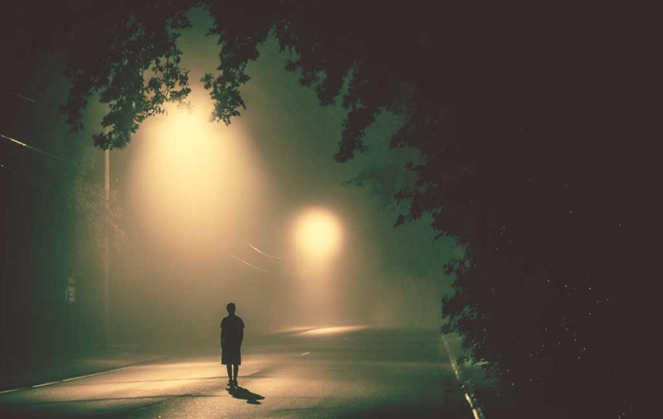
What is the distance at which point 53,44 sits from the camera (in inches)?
380

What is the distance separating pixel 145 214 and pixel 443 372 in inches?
1080

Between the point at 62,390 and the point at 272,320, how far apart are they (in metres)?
61.1

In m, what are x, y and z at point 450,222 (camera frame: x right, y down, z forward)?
(1.36, 0.15, 10.09)

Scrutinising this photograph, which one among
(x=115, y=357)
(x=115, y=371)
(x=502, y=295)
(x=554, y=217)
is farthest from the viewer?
(x=115, y=357)

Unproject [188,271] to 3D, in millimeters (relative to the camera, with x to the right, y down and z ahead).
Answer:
(-9400, 4097, 58344)

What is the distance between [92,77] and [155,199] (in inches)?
1667

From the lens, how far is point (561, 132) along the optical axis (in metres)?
7.98

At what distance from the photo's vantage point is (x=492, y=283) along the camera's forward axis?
462 inches

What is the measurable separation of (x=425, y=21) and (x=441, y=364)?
61.8 ft

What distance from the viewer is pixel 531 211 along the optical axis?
347 inches

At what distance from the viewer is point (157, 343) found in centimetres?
3869

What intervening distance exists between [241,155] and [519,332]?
35522mm

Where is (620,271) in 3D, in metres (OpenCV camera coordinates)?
(2.48, 0.54, 7.63)

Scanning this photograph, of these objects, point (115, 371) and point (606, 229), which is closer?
point (606, 229)

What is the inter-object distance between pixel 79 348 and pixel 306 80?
23.0m

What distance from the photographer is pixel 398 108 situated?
42.5ft

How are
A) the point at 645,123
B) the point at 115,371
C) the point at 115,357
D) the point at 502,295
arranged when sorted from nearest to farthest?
the point at 645,123 → the point at 502,295 → the point at 115,371 → the point at 115,357

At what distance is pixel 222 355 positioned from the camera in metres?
18.9

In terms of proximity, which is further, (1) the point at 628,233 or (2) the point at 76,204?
(2) the point at 76,204

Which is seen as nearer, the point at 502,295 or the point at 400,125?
the point at 502,295

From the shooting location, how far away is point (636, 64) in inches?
281

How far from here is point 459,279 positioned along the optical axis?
12.7 m
